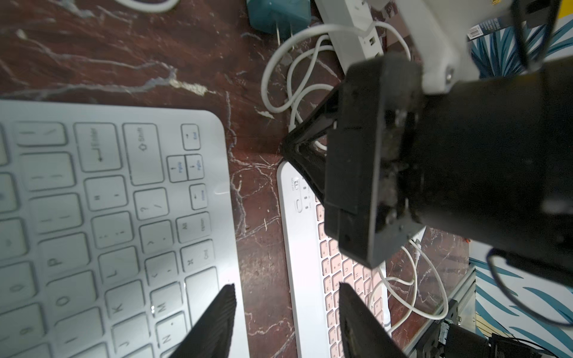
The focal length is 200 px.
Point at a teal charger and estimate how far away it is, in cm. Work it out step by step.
Pixel: (283, 16)
Endpoints: (249, 19), (310, 19)
Span in pixels = 310 - 249 = 61 px
True span: about 4.3 cm
Depth = focal length * true span / span in pixels = 200 * 4.3 / 61 = 14.1 cm
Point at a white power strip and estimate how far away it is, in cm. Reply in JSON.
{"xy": [349, 12], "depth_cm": 16.7}
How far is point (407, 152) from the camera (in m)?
0.073
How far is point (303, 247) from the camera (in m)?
0.173
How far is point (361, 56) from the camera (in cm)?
18.2
